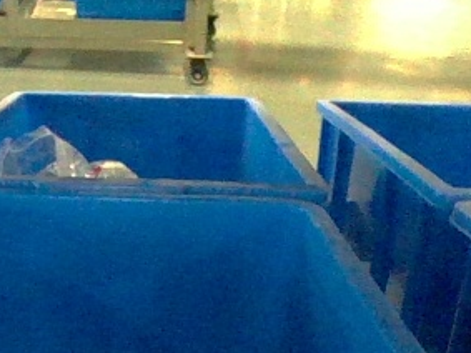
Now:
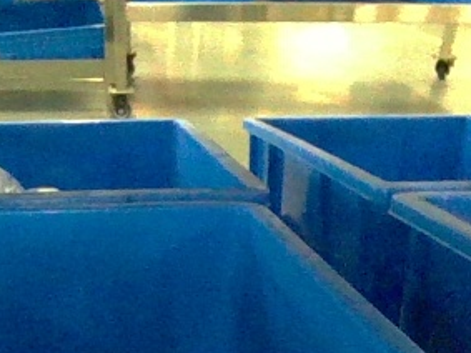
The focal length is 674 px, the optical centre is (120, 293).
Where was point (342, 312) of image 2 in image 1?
[377, 333]
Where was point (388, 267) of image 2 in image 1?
[445, 274]
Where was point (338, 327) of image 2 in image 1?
[373, 347]
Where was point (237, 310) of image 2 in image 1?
[285, 308]
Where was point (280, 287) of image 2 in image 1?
[326, 294]
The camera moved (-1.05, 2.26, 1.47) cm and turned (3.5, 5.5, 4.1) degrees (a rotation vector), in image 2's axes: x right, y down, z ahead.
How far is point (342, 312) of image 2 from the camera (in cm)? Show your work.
Match in image 1: (377, 333)
Lens distortion: small
With the camera's turn undone = (377, 333) rotated by (-3.5, -5.5, -4.1) degrees = (310, 357)
Disparity in y = 357 - 312 = 45 px
Pixels from centre = 357 - 293 = 64 px
Depth = (focal length * move down - pixels from centre * move ahead) / disparity = (674 * 2.26 - 64 * 1.47) / 45 = (1523.24 - 94.08) / 45 = 1429.16 / 45 = 31.8 cm
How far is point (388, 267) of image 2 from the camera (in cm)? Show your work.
Match in image 1: (445, 274)
Lens distortion: small
With the camera's turn undone = (445, 274) rotated by (-3.5, -5.5, -4.1) degrees = (368, 295)
Disparity in y = 295 - 267 = 28 px
Pixels from centre = 295 - 293 = 2 px
Depth = (focal length * move down - pixels from centre * move ahead) / disparity = (674 * 2.26 - 2 * 1.47) / 28 = (1523.24 - 2.94) / 28 = 1520.3 / 28 = 54.3 cm
